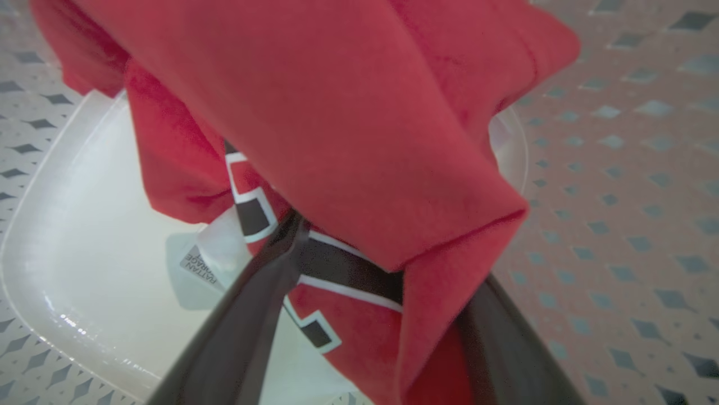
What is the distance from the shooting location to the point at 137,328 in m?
0.147

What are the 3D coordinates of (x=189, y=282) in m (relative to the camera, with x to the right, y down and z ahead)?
(-0.093, 0.049, 0.148)

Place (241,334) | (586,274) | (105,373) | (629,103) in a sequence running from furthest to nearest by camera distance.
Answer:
(105,373)
(586,274)
(629,103)
(241,334)

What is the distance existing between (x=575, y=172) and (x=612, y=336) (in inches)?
2.76

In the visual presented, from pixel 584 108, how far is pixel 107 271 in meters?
0.239

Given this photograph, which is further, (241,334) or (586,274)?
(586,274)

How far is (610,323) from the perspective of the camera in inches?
4.00

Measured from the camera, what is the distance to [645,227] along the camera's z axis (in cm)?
10.0

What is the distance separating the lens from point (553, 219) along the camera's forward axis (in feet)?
0.457

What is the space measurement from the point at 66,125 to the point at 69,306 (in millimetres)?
101

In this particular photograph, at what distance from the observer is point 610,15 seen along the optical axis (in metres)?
0.077

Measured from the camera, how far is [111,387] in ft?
0.448

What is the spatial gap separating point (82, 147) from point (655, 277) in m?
0.240

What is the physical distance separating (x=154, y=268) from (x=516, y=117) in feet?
0.684

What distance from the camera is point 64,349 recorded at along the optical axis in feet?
0.427

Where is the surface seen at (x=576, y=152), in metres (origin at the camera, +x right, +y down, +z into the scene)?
(0.100, -0.019, 0.124)

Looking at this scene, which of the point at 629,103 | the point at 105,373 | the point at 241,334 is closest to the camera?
the point at 241,334

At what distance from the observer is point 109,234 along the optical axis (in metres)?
0.135

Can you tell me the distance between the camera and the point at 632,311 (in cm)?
9.7

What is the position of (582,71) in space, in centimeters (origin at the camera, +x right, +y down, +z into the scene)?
(8.4, -4.6, 9.9)

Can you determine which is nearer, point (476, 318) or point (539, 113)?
point (476, 318)

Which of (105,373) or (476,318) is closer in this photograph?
(476,318)

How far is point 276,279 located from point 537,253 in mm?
134
